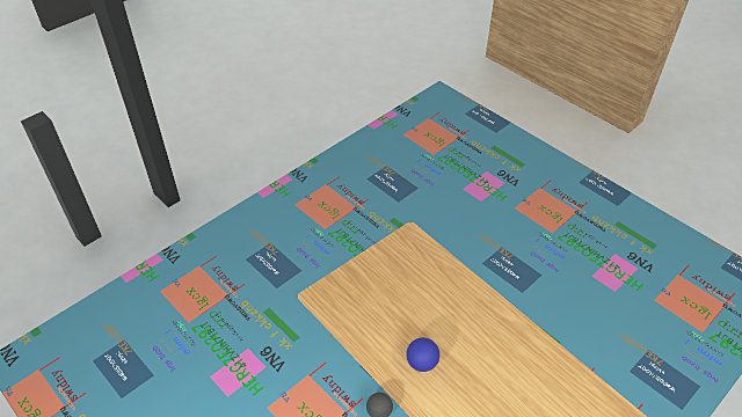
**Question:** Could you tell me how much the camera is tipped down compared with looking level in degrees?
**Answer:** 47°

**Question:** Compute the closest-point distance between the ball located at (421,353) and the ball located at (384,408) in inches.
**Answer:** 2.6 inches

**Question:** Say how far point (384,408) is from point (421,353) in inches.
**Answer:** 4.3 inches

